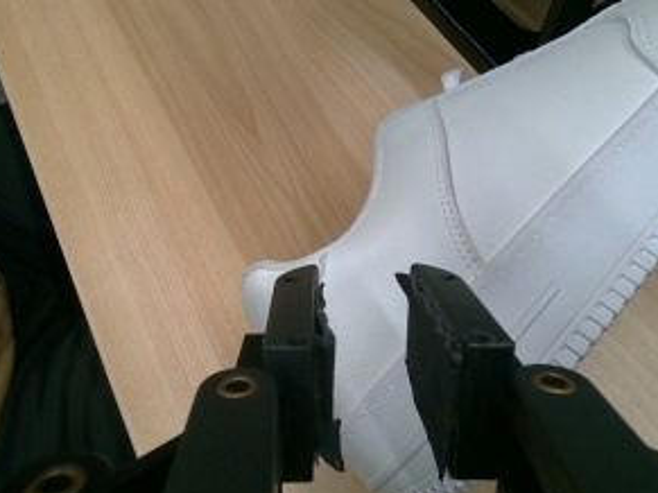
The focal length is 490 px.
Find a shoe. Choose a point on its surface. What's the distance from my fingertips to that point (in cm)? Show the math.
Where the fingertips would meet: pixel (361, 300), depth ≈ 11.2 cm
Shoe: pixel (550, 170), depth ≈ 14.9 cm
Ahead = object depth - fingertip depth = 14.9 - 11.2 = 3.7 cm
Right of the fingertips ≈ 6.0 cm
Down from the fingertips ≈ -3.7 cm
Distance = √(ahead² + right² + down²) = √(3.7² + 6.0² + (-3.7)²) = 8.0 cm
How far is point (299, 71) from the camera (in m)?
0.290
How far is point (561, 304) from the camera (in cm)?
13.5
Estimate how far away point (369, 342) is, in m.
0.148
